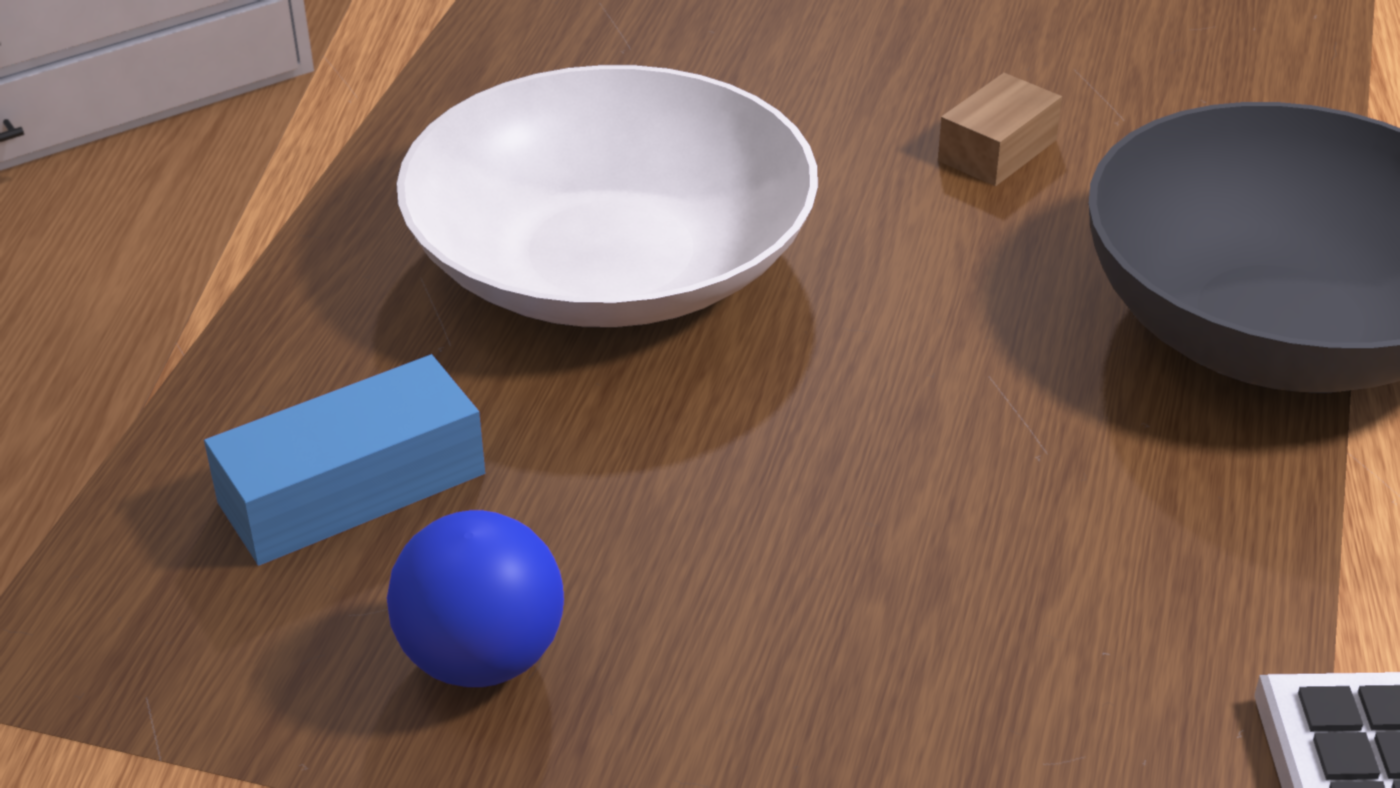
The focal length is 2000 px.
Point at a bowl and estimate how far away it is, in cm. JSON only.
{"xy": [1259, 241], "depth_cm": 83.3}
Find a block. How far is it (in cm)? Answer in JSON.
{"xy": [999, 128], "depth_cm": 86.9}
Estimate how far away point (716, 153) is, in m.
0.865
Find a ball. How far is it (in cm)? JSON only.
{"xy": [475, 598], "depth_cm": 62.0}
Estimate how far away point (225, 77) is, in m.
2.513
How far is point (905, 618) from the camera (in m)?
0.679
